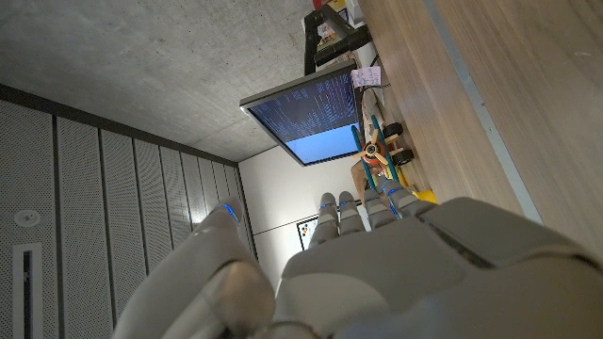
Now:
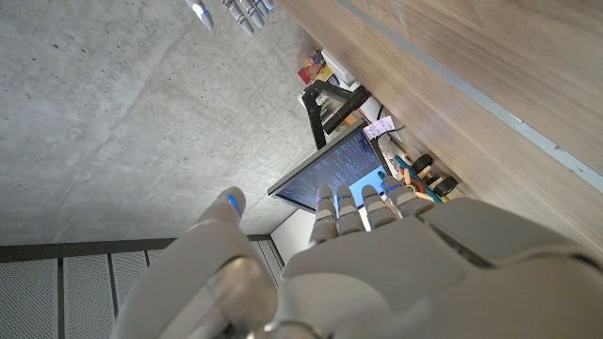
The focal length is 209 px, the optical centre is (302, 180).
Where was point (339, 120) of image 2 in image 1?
[333, 54]
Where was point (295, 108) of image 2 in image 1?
[296, 35]
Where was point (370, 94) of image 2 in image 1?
[371, 39]
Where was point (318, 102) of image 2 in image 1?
[320, 32]
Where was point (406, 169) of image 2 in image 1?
[376, 129]
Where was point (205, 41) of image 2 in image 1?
out of view
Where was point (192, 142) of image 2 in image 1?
[172, 23]
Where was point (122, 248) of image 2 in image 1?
[71, 115]
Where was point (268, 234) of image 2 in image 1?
[235, 163]
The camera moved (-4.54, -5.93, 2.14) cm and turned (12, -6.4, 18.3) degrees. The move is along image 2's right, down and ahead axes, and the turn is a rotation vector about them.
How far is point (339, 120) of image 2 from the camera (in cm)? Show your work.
Same point in image 1: (333, 54)
Lens distortion: small, but non-square pixels can throw off triangulation
Depth by eye ≈ 65.9 cm
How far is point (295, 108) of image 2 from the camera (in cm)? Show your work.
Same point in image 1: (296, 35)
Lens distortion: small, but non-square pixels can throw off triangulation
Depth by eye ≈ 129.4 cm
